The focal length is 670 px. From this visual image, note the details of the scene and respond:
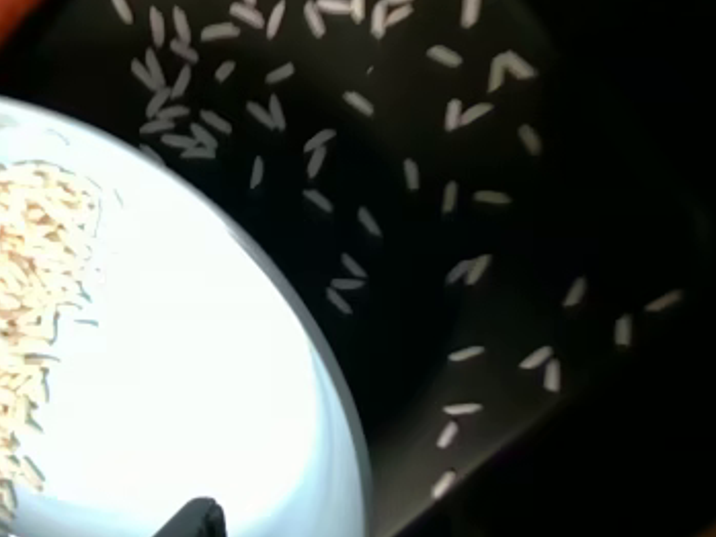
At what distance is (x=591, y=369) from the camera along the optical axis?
138mm

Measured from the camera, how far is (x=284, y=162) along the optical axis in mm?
129

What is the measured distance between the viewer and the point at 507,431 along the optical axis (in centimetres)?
14.1

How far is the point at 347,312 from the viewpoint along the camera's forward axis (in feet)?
0.443

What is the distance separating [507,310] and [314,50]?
0.207ft

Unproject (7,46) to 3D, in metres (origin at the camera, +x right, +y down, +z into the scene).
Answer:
(-0.066, -0.042, 0.125)

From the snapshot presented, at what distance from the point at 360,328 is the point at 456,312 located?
2.0cm

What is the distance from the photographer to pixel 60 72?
0.414 feet

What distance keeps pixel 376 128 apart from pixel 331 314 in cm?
3.8

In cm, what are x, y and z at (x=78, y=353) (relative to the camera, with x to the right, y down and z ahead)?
(-5.2, 1.6, 12.2)

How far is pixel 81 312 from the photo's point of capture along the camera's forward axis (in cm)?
12.0

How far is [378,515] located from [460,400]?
0.106 feet

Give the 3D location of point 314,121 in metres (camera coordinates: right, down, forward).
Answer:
(-0.008, -0.028, 0.128)

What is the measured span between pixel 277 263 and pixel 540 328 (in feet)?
0.180

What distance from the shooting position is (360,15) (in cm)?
12.4

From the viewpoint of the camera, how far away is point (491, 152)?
12.9 centimetres

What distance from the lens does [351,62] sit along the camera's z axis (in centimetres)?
12.6
